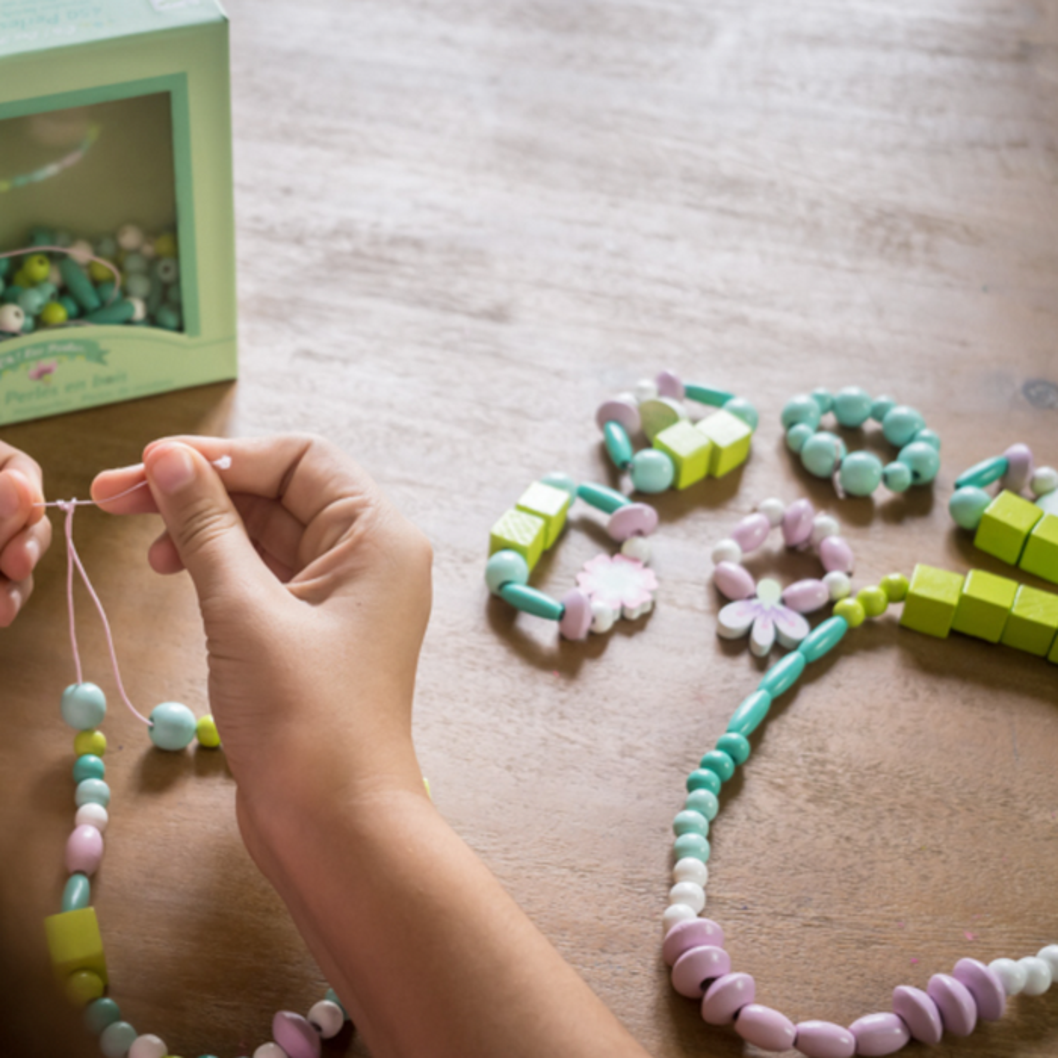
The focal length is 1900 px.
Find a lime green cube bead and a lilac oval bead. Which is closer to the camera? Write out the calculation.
Lime green cube bead: at (1007, 526), depth ≈ 49.9 cm
Lilac oval bead: at (954, 1004), depth ≈ 40.2 cm
Depths: 40.2 < 49.9
Answer: lilac oval bead
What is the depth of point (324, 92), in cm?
65.0
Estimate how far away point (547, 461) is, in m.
0.52
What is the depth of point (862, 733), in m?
0.46
